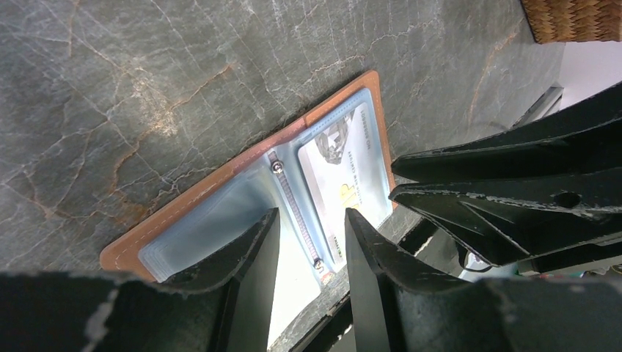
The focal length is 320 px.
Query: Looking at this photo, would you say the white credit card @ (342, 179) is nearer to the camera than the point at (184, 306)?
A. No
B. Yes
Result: A
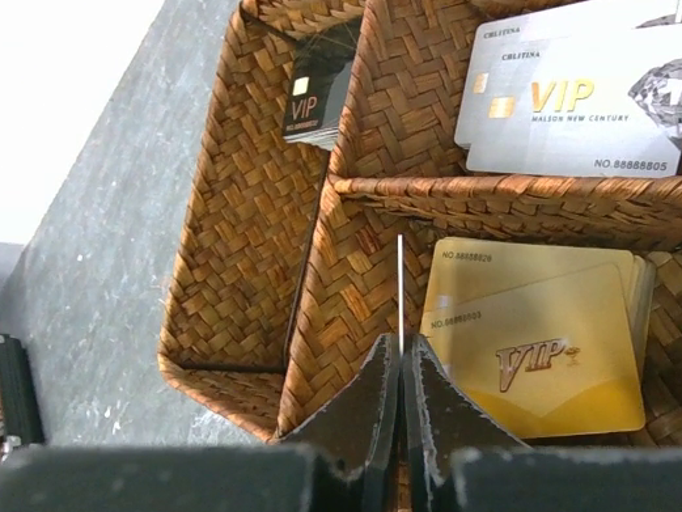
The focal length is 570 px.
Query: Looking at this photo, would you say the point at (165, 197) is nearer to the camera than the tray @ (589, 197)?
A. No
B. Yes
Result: A
